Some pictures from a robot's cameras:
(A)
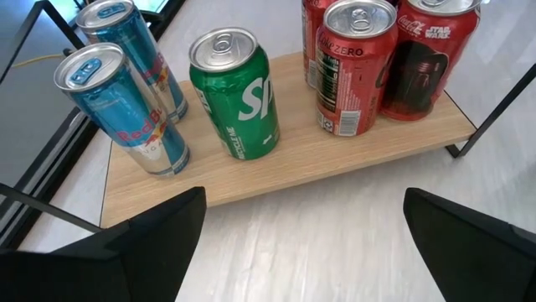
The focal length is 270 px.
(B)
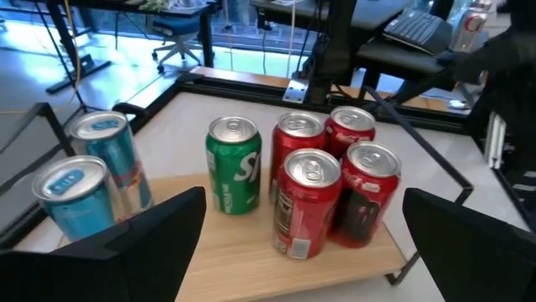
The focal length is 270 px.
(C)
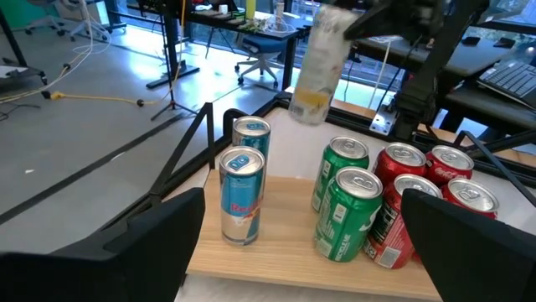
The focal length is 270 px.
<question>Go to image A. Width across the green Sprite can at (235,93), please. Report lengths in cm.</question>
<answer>6.0 cm</answer>
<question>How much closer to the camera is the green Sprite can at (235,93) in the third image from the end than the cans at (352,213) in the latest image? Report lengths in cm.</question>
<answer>10.0 cm</answer>
